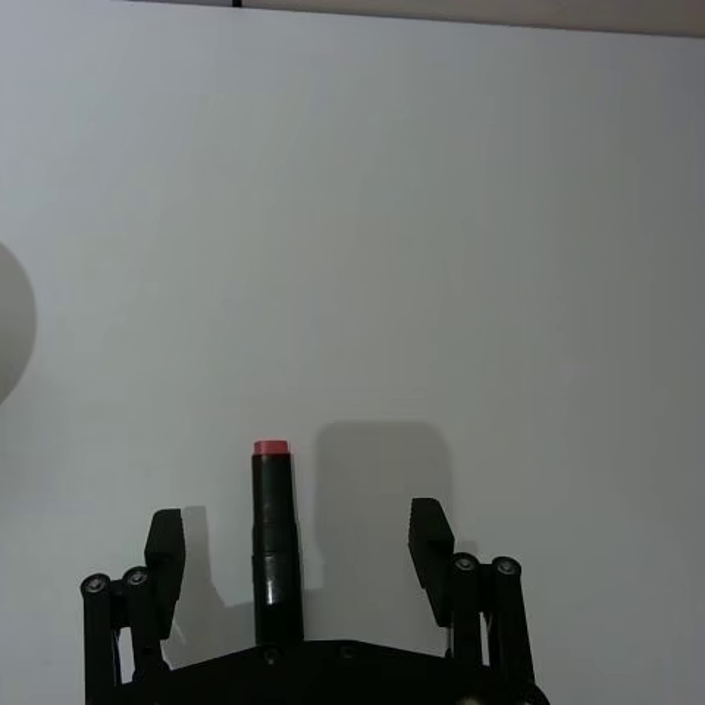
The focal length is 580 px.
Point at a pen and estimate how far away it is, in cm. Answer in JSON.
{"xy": [275, 530], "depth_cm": 19.3}
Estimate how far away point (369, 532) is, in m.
0.21
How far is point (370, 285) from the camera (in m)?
0.24
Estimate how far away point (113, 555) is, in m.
0.20
